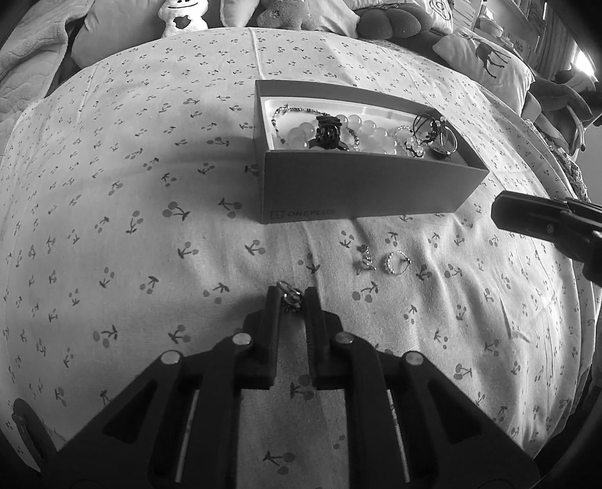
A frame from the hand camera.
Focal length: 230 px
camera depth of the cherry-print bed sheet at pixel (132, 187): 0.14m.
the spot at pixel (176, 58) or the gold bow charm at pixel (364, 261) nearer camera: The gold bow charm at pixel (364, 261).
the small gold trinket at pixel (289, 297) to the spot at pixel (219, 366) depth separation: 0.05m.
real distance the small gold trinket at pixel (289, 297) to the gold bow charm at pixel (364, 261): 0.05m.
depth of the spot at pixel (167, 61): 0.24m.
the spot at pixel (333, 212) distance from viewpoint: 0.15m.
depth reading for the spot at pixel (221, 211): 0.14m.
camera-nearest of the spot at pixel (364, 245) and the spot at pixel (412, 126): The spot at pixel (364, 245).
